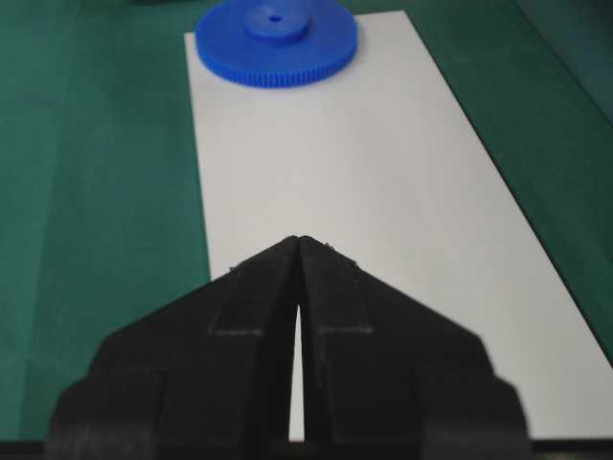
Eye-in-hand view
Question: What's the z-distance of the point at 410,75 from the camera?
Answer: approximately 0.549 metres

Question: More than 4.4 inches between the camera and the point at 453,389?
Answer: no

